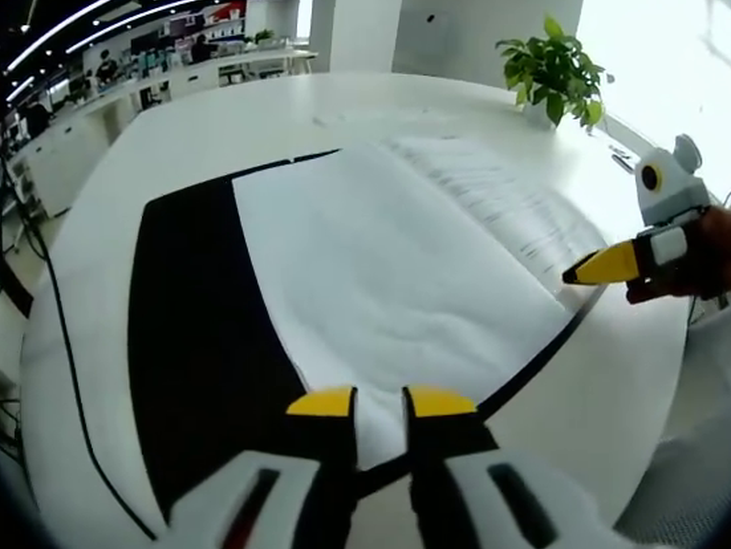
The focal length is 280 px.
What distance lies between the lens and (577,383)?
0.464ft

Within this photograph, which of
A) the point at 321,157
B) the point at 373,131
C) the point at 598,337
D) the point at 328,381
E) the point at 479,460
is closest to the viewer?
the point at 479,460

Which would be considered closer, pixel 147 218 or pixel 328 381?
pixel 328 381

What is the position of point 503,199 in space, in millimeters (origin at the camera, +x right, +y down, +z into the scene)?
(148, -80, 268)

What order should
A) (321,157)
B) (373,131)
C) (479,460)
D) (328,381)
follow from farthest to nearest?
(373,131), (321,157), (328,381), (479,460)

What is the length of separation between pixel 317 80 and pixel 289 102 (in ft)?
0.993

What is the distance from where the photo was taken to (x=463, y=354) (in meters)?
0.154

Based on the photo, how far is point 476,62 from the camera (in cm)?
203.2

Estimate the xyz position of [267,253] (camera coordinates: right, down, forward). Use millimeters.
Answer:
(-74, -15, 202)

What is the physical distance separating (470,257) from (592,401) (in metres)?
0.148

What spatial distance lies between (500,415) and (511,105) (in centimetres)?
105.6

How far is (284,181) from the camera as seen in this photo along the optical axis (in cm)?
27.0

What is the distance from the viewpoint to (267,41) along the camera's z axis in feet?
9.129

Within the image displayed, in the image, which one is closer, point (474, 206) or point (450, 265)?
point (450, 265)

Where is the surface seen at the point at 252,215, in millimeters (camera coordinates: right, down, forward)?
(-101, -51, 231)

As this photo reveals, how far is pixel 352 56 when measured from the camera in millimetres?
2127

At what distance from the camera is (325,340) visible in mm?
158

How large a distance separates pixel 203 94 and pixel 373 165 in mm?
742

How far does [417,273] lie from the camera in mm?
194

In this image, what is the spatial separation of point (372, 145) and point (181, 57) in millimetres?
3215

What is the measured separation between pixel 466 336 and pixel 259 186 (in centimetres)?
23.6

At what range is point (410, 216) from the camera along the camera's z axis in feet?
0.773

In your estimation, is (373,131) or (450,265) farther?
(373,131)
